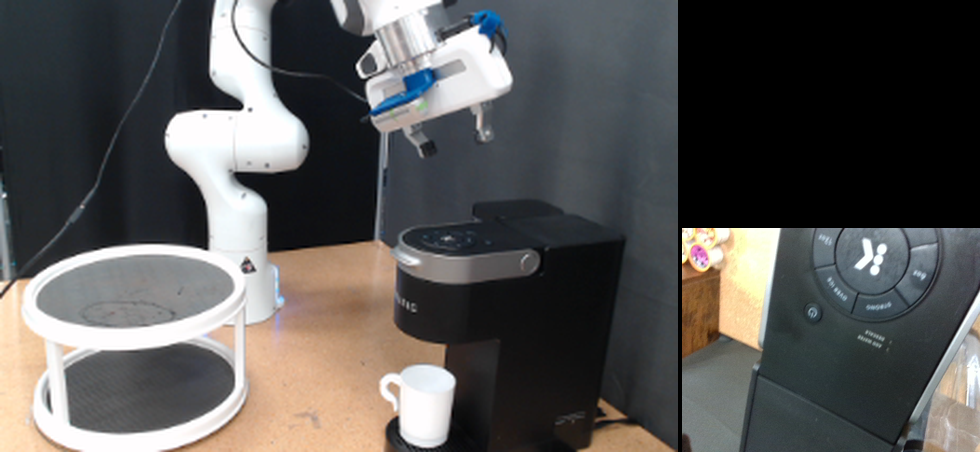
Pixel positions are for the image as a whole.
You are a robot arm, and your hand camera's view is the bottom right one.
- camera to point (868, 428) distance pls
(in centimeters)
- 19.1 cm
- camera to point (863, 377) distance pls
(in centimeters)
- 17.7 cm
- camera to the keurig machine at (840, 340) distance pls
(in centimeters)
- 17.3 cm
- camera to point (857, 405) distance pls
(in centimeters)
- 18.7 cm
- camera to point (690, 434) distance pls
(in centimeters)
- 40.5 cm
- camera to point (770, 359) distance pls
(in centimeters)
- 20.1 cm
